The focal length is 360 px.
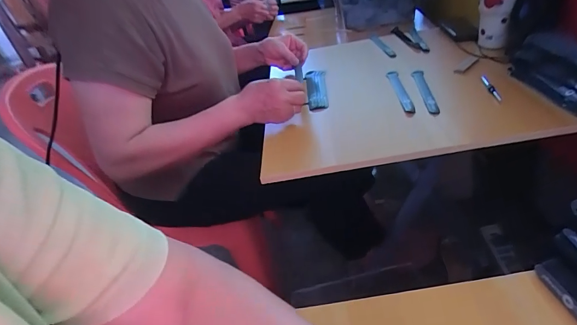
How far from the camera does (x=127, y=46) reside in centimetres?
65.2

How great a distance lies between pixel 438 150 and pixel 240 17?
1.635 m

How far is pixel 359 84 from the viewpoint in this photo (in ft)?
3.952

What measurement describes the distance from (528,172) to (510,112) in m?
0.616

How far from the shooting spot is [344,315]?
0.379 metres

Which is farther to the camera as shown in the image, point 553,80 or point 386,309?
point 553,80

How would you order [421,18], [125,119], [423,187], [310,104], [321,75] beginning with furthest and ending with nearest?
[421,18]
[321,75]
[423,187]
[310,104]
[125,119]

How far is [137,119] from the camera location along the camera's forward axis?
62.6 centimetres

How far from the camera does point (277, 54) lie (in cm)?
91.6

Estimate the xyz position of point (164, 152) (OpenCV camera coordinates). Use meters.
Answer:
(-0.201, -0.016, 0.610)

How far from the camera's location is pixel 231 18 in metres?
1.960

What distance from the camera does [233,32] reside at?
2.084 meters

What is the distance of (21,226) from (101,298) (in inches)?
2.36

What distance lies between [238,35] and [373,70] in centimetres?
121.9

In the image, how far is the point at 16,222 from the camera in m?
0.207

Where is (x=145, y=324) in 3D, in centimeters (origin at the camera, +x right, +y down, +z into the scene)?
(-10.2, 11.8, 26.9)

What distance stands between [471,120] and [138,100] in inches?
22.98

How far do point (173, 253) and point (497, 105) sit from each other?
622mm

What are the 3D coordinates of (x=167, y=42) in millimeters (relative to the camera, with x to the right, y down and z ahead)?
(-228, -228, 706)

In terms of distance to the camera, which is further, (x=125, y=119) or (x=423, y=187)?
(x=423, y=187)

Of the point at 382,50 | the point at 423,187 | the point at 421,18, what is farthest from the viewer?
the point at 421,18

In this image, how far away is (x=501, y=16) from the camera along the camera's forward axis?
3.116ft

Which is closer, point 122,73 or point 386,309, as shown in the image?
point 386,309
